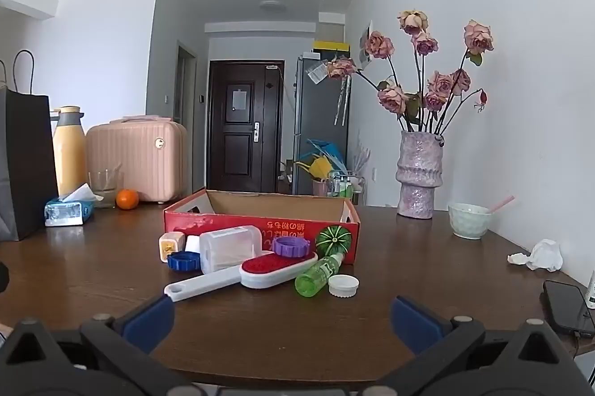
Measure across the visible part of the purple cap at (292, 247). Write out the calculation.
Physical span ≈ 5.3 cm
Edges: (271, 247), (309, 247)
Span in the image = 309 - 271 = 38 px
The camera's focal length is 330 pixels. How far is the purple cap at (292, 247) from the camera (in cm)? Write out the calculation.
Distance from the camera = focal length · physical span / span in the image = 330 · 5.3 / 38 = 46.0 cm
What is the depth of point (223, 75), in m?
4.78
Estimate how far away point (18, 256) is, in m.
0.45
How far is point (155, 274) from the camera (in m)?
0.45
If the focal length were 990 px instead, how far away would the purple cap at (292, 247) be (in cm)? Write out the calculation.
Distance from the camera = focal length · physical span / span in the image = 990 · 5.3 / 38 = 138.1 cm
